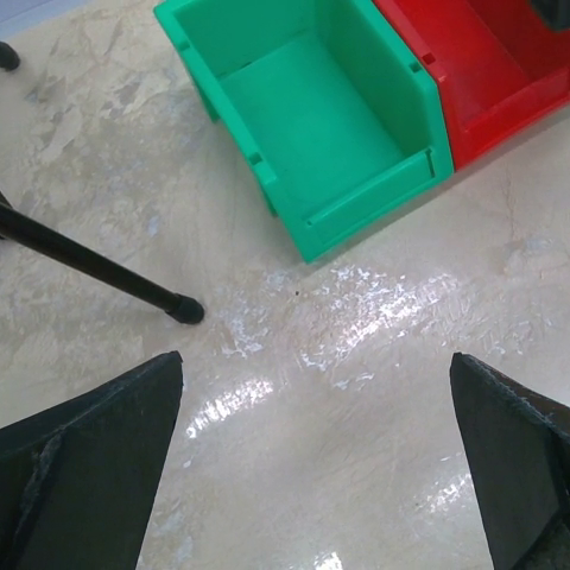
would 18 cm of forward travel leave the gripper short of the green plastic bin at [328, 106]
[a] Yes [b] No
a
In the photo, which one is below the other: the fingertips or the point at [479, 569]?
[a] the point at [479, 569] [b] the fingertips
a
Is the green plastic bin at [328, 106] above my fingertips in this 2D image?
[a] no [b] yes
b
